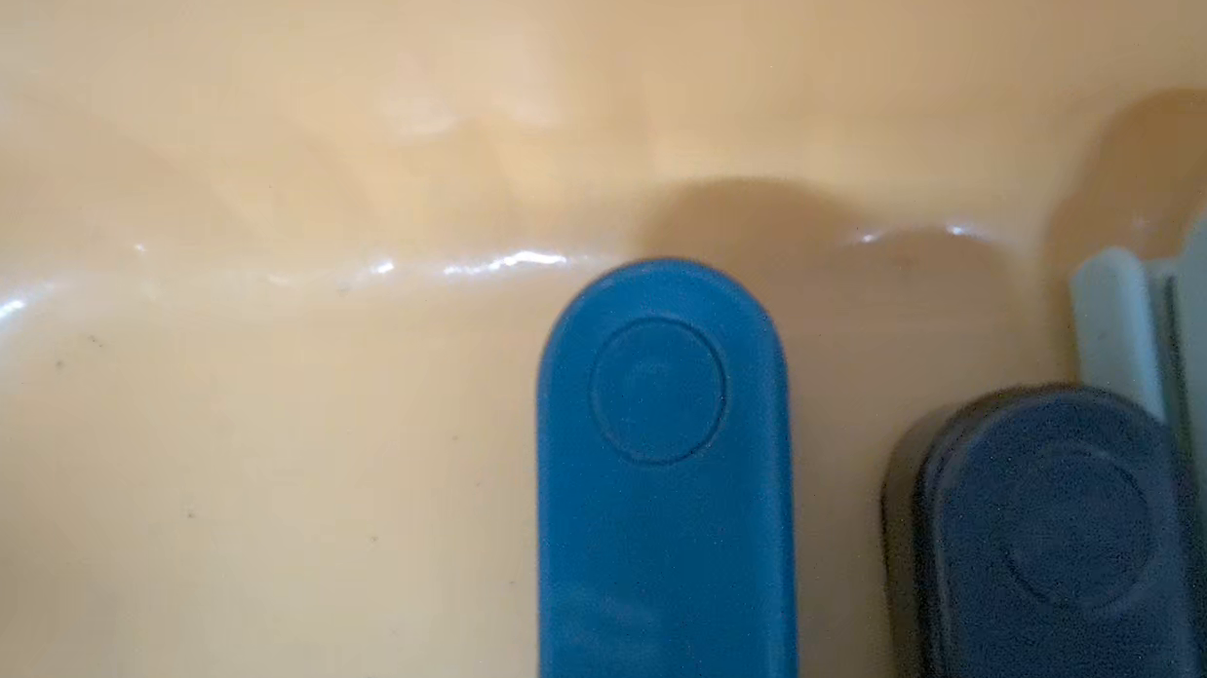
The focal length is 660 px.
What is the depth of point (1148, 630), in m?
0.072
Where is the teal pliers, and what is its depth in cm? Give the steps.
Location: (665, 592)
Opposite edges: (539, 631), (796, 631)
Apparent span = 796 − 539 = 257 px
Physical span ≈ 2.9 cm
Distance = focal length × physical span ÷ apparent span = 660 × 2.9 ÷ 257 = 7.4 cm
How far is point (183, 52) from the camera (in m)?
0.096
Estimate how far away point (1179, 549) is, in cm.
7.2
